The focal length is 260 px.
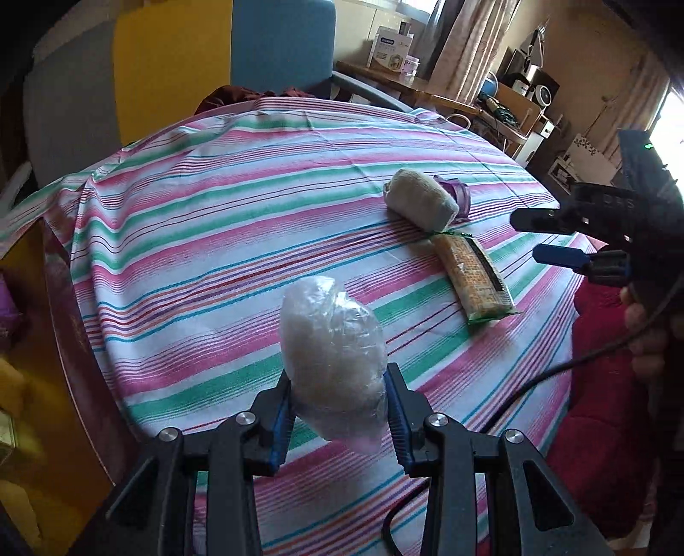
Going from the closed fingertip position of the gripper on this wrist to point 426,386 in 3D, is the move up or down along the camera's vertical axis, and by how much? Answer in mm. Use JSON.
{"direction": "down", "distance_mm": 24}

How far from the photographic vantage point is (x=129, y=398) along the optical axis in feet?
0.364

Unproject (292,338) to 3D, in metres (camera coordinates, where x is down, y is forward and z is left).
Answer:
(0.013, 0.089, 0.016)

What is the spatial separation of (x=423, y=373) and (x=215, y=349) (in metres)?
0.138

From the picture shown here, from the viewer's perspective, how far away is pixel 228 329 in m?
0.158

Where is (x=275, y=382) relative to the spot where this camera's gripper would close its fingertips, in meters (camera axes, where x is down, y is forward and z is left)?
(0.014, 0.016, 0.038)

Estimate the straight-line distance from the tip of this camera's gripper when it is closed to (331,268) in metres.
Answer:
0.095

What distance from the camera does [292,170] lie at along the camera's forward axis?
271 millimetres

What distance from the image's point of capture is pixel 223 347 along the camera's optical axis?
151 mm

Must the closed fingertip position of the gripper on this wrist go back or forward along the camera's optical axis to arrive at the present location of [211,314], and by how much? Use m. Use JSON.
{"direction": "forward", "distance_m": 0.030}

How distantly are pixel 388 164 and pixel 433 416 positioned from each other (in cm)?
33.8

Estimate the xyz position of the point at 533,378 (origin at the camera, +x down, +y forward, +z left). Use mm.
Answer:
(72, 182, -174)

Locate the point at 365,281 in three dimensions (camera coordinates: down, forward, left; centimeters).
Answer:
(-1.4, 20.4, -2.0)

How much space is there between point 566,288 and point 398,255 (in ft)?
0.907

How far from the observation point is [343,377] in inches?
3.40

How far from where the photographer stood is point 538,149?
1593mm

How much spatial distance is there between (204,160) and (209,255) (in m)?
0.157

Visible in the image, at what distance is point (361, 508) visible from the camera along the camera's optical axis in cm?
11.2

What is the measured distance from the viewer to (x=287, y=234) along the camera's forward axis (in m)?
0.215

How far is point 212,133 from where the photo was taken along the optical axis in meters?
0.269

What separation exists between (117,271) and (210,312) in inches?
4.13

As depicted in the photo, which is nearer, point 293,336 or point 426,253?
point 293,336

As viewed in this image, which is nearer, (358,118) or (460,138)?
(358,118)

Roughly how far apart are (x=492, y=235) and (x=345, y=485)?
0.316 metres

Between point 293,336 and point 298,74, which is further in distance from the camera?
point 298,74

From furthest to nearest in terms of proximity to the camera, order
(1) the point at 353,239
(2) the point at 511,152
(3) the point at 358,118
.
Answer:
(2) the point at 511,152 → (3) the point at 358,118 → (1) the point at 353,239

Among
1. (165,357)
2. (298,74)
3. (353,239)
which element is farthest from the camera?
(298,74)
